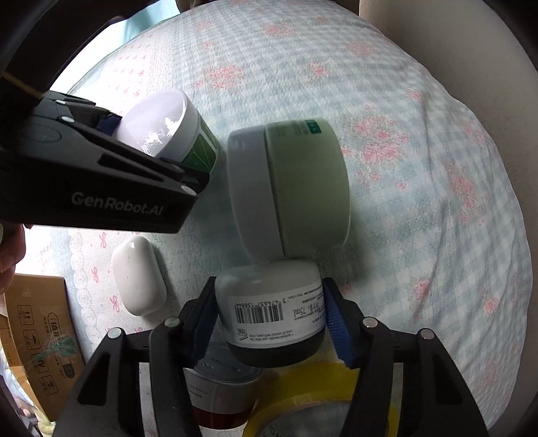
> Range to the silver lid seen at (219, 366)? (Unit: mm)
91 mm
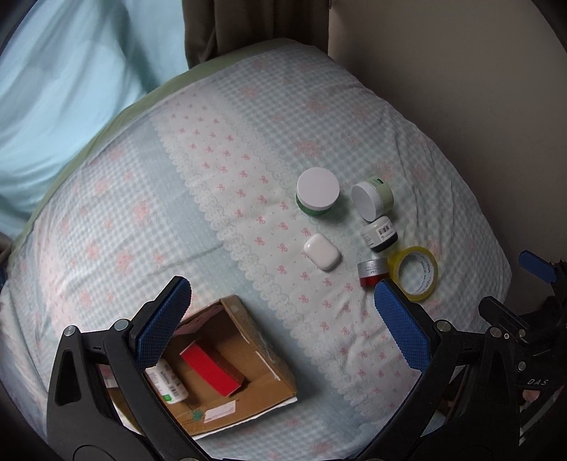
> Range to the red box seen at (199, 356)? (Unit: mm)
273 mm
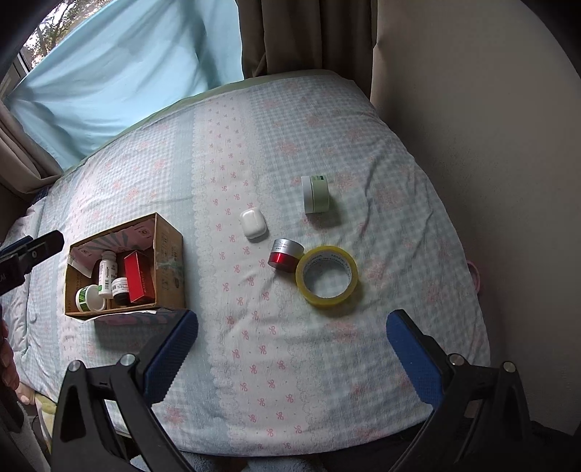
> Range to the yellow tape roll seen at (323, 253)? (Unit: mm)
359 mm
